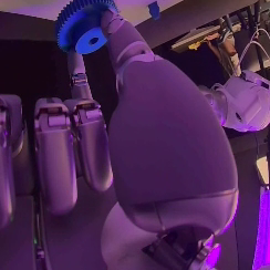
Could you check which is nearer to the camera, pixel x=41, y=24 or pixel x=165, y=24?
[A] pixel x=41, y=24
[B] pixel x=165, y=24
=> A
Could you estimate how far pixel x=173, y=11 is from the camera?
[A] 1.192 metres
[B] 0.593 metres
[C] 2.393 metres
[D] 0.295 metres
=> D
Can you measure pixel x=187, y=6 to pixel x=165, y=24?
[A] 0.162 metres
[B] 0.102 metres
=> B
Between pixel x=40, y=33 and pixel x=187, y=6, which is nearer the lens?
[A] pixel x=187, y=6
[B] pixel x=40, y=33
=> B
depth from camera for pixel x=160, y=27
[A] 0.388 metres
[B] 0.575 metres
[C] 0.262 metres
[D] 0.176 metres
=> A
